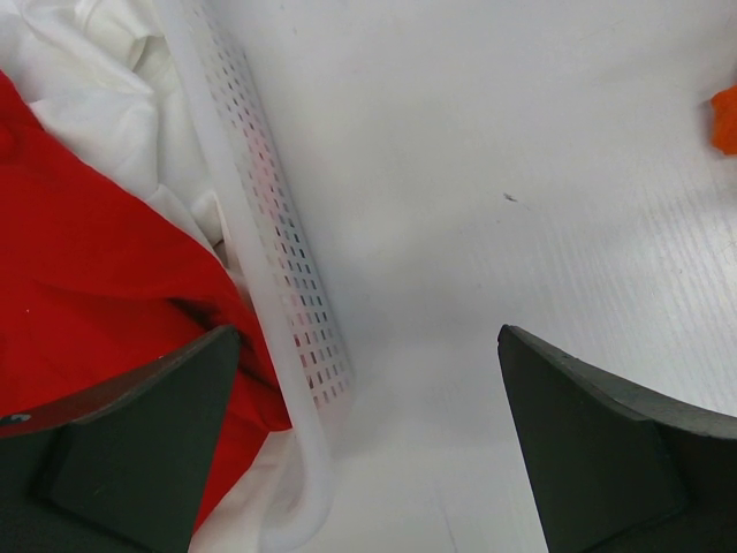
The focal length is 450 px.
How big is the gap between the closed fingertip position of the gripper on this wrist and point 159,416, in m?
0.070

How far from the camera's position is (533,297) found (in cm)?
23.9

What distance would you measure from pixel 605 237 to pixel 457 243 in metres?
0.075

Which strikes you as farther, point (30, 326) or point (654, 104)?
point (654, 104)

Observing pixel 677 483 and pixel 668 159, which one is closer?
pixel 677 483

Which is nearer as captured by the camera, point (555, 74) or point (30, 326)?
point (30, 326)

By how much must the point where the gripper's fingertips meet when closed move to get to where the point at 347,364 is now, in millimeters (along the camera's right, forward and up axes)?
(-13, 133, -33)

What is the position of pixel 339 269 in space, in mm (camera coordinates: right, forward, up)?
(-20, 294, 10)

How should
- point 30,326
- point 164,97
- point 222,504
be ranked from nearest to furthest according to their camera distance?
point 30,326, point 222,504, point 164,97

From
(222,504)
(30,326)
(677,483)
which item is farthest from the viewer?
(222,504)

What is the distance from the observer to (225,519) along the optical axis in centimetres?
20.4

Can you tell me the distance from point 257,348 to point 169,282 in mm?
44

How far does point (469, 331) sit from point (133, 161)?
19.0 cm

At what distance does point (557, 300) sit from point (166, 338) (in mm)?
187

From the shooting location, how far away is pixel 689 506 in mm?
61

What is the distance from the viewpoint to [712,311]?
0.204 m

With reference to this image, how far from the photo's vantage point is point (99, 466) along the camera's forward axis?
0.076 m

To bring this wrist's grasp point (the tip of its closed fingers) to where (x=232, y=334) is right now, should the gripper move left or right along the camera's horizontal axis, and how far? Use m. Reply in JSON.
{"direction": "left", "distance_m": 0.043}

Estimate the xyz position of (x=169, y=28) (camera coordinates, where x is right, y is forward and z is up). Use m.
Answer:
(-0.094, 0.209, 0.119)

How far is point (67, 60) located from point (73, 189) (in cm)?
9.5

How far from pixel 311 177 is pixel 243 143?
5.8 centimetres

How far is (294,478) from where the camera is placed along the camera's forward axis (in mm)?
212

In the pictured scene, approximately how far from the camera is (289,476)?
21.3 centimetres

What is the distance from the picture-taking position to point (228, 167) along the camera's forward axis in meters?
0.199

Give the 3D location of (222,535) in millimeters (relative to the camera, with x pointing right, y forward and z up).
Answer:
(-66, 200, -112)

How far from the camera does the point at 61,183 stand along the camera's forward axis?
17.8 cm

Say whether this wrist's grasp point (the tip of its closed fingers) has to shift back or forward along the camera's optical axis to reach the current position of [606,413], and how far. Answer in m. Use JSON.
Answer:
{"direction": "back", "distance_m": 0.068}
